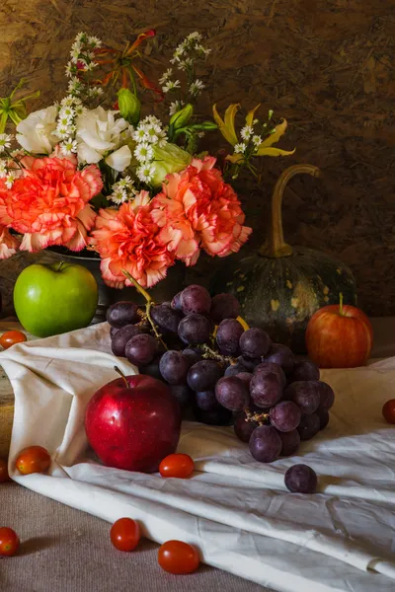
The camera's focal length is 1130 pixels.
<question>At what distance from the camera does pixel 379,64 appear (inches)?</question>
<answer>Looks like 49.0 inches.</answer>
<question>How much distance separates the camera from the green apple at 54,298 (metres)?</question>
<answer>Roughly 1.037 metres.</answer>
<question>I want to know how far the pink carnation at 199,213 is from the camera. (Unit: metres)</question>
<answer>Looks like 1.024 metres.</answer>
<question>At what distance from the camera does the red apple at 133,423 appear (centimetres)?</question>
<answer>About 88.4 centimetres.</answer>
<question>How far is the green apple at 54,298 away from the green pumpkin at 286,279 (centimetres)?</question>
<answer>approx 24.4 centimetres</answer>
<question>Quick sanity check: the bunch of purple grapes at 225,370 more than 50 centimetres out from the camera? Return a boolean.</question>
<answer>True</answer>
